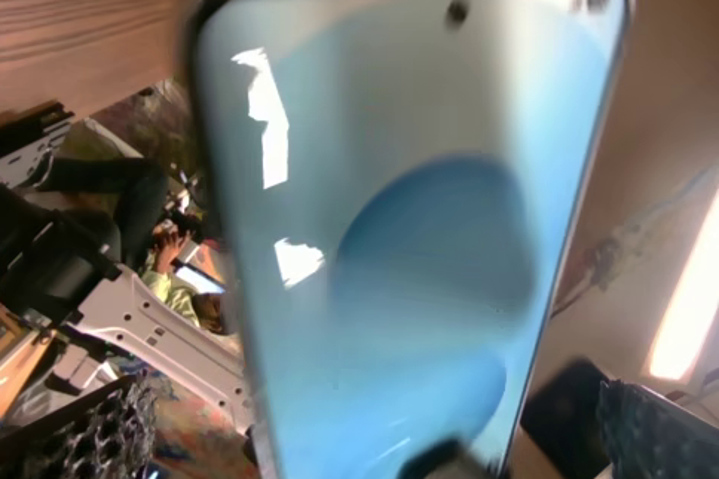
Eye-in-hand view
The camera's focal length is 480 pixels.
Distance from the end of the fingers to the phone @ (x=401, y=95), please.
2.3 in

